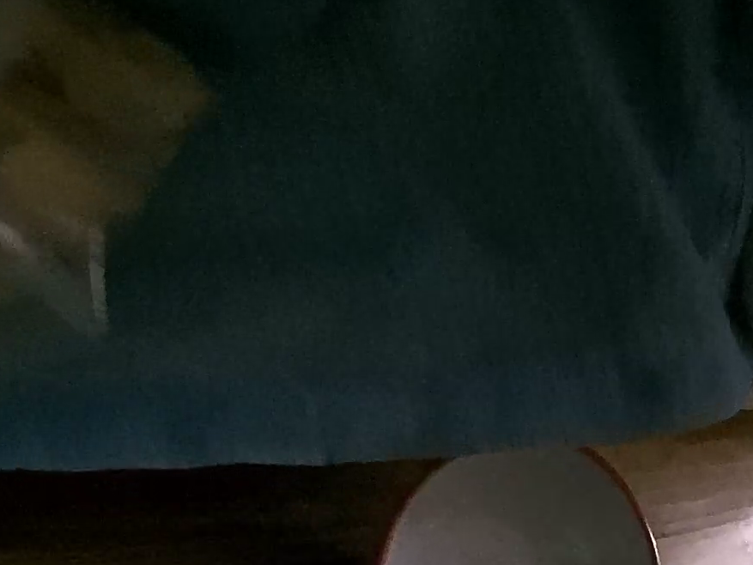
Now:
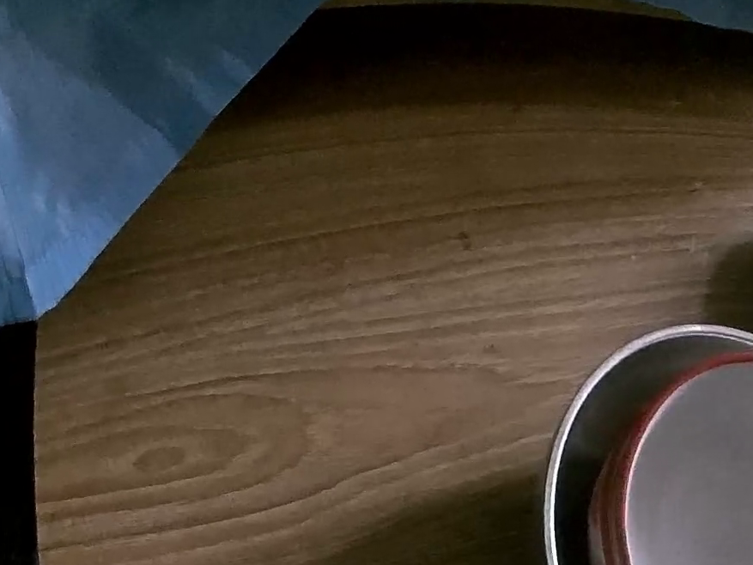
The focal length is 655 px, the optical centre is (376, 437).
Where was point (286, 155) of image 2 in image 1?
out of view
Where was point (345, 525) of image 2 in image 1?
out of view
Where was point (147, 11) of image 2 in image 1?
out of view
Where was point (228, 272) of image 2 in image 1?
out of view
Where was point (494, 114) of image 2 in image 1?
out of view
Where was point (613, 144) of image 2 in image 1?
out of view
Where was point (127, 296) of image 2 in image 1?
out of view
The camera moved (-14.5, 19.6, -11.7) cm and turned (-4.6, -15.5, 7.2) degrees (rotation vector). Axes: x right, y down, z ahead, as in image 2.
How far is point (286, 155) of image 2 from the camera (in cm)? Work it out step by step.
Same point in image 1: out of view, so can't triangulate
Depth by eye ~ 25.5 cm
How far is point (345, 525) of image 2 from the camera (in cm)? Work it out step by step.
Same point in image 1: out of view, so can't triangulate
Depth by eye ~ 20.0 cm
